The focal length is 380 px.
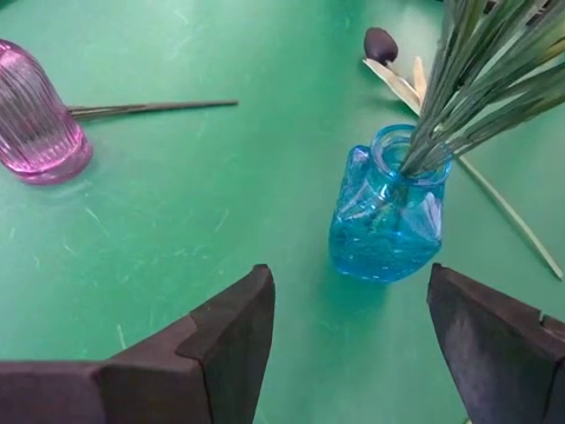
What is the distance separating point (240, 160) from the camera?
363 millimetres

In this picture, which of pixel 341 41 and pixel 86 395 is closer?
pixel 86 395

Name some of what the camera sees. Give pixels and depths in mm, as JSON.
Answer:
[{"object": "pink vase", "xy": [12, 106], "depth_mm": 282}, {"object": "blue vase", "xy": [387, 212], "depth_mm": 212}]

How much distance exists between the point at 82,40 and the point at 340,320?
0.418 metres

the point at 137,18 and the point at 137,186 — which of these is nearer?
the point at 137,186

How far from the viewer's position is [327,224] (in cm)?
32.8

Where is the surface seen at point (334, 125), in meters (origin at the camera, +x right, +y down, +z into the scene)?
(0.055, -0.089, 0.391)

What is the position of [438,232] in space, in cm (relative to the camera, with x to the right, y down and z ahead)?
(9.2, 1.2, 21.6)

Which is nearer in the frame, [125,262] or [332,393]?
[332,393]

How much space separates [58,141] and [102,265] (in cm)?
10.8

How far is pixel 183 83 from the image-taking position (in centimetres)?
41.8

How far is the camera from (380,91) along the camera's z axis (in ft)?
1.385

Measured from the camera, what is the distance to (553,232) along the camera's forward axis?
0.326 m

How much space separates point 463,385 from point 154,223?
0.933ft

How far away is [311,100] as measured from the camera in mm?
410

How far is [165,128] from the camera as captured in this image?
38.2 cm

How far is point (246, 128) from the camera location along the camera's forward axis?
38.5 cm

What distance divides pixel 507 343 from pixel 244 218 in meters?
0.274
